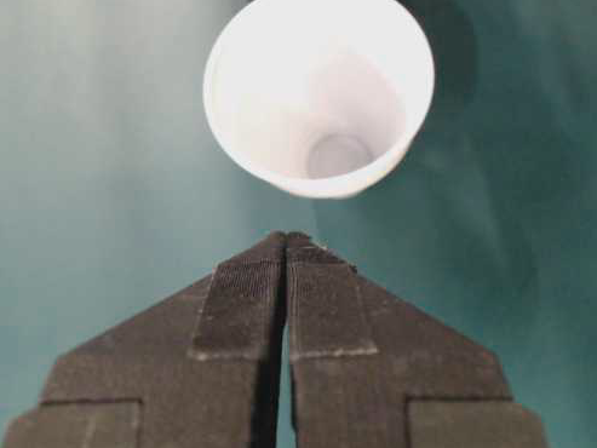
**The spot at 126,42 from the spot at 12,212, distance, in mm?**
About 92 millimeters.

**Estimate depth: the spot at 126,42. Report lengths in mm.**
About 361 millimeters.

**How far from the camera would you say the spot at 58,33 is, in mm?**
About 362 millimeters.

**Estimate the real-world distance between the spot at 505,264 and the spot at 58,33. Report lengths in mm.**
About 224 millimeters.

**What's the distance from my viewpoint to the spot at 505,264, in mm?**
About 309 millimeters.

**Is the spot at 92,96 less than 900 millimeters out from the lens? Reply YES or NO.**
YES.

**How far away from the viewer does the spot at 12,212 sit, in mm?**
About 335 millimeters.

